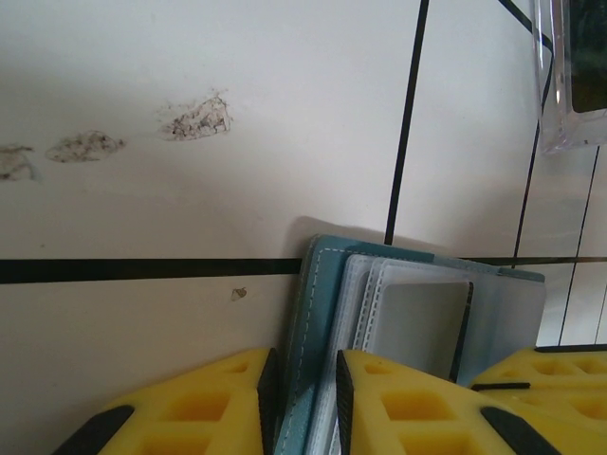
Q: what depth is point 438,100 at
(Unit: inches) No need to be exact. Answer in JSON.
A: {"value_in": 5}
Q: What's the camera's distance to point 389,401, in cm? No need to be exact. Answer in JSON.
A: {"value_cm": 7}
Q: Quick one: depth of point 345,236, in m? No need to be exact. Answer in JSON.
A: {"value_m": 0.10}
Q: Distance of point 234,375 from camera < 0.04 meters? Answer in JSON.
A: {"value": false}
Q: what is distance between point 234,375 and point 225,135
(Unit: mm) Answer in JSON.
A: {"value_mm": 49}
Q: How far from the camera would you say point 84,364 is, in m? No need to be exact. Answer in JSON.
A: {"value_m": 0.07}
